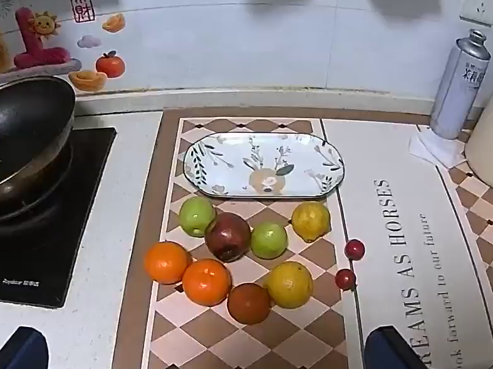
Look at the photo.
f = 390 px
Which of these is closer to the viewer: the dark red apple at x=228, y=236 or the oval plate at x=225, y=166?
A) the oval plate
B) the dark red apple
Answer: B
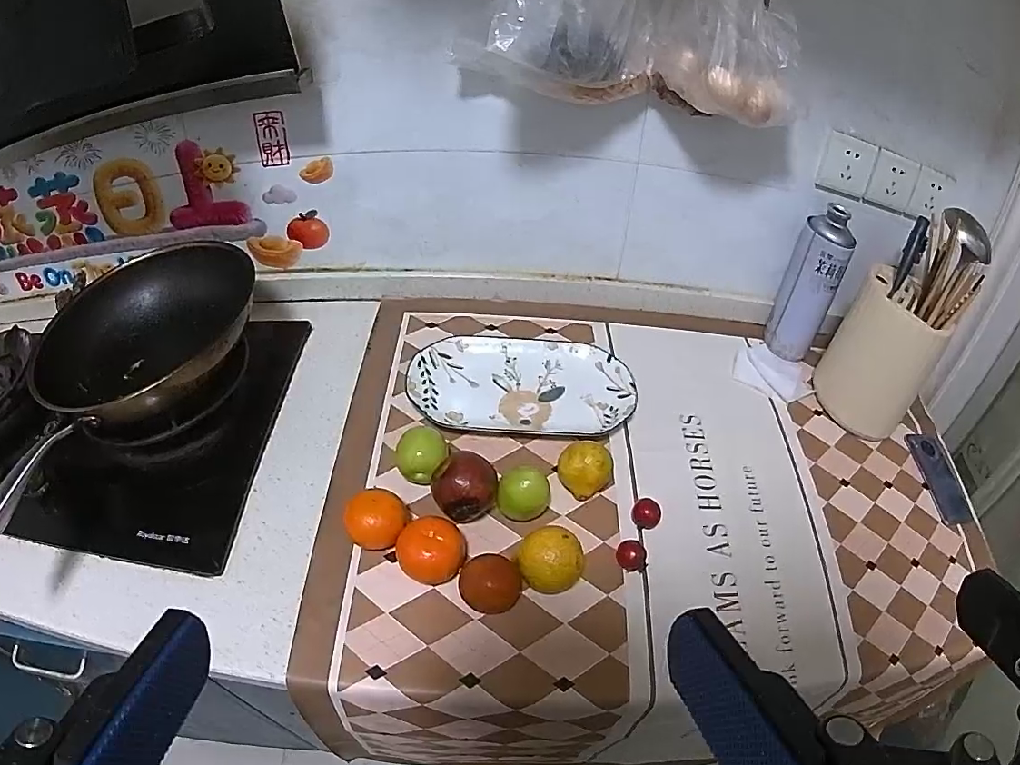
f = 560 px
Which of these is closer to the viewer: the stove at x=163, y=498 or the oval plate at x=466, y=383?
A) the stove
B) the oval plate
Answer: A
